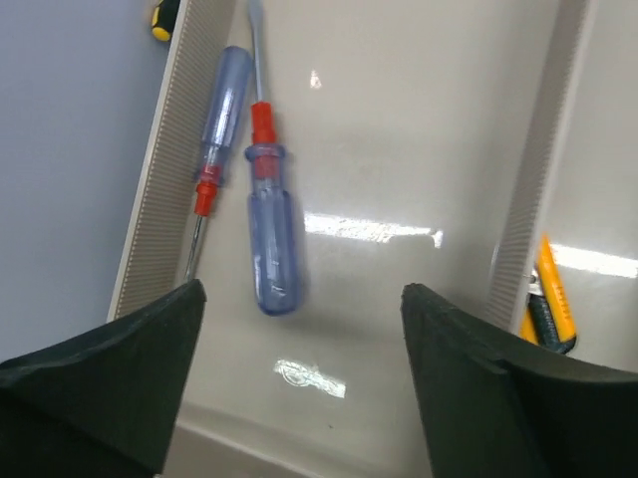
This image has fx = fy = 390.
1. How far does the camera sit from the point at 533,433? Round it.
0.06 metres
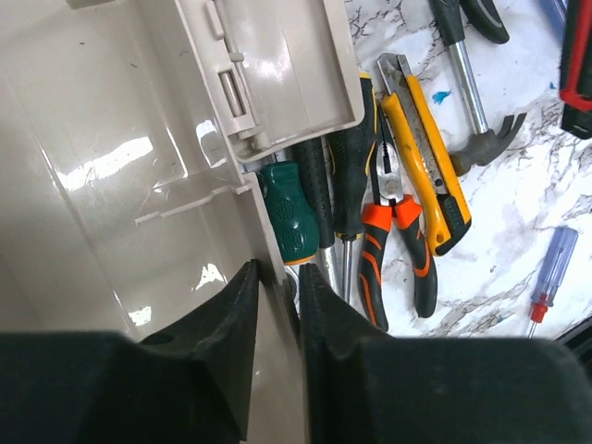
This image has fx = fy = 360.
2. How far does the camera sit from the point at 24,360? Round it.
0.03 metres
